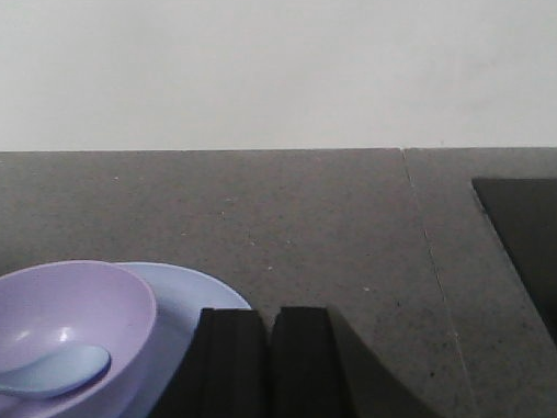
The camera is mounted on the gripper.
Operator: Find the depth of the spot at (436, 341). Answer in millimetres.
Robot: 354
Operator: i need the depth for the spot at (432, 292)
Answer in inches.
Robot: 15.8
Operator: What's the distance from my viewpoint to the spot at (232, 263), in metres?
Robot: 0.448
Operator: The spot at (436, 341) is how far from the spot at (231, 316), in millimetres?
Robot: 278
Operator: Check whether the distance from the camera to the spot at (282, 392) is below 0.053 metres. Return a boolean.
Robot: False
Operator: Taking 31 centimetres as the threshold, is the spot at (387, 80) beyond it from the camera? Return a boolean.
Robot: True
